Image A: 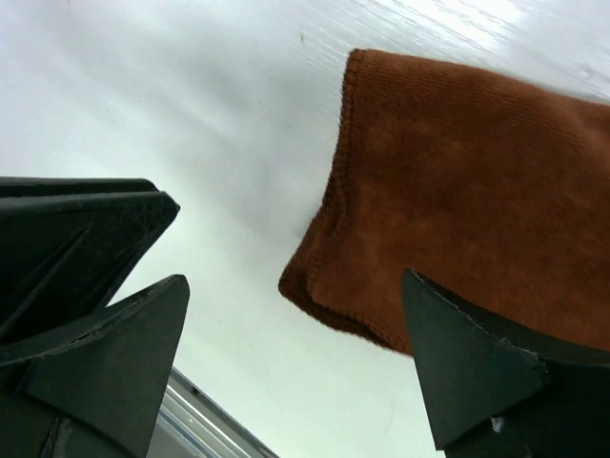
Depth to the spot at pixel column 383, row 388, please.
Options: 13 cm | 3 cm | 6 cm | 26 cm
26 cm
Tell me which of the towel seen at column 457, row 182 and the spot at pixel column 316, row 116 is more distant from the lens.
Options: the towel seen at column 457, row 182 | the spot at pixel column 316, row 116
the spot at pixel column 316, row 116
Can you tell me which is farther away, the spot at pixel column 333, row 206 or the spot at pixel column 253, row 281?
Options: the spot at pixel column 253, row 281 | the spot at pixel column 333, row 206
the spot at pixel column 253, row 281
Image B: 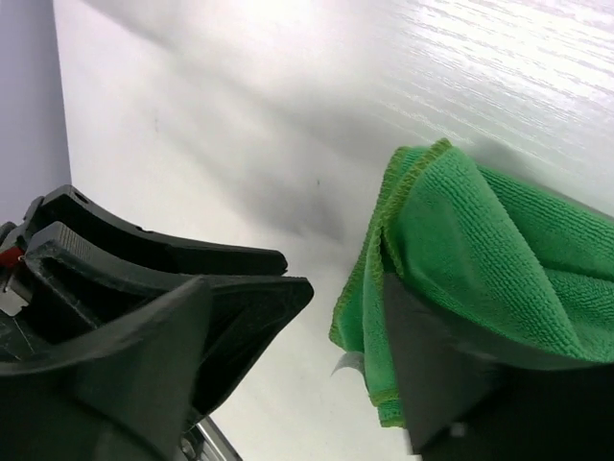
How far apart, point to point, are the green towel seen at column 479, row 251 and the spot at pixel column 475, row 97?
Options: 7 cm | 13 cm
7 cm
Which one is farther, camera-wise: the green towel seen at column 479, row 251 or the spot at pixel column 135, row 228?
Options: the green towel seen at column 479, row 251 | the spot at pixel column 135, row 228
the spot at pixel column 135, row 228
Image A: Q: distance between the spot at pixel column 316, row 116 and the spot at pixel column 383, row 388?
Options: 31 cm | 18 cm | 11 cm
18 cm
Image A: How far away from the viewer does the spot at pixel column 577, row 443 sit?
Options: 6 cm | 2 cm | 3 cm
6 cm
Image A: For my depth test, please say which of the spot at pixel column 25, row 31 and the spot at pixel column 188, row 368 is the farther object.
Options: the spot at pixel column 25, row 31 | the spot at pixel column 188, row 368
the spot at pixel column 188, row 368
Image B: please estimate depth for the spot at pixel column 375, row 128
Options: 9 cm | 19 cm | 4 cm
19 cm
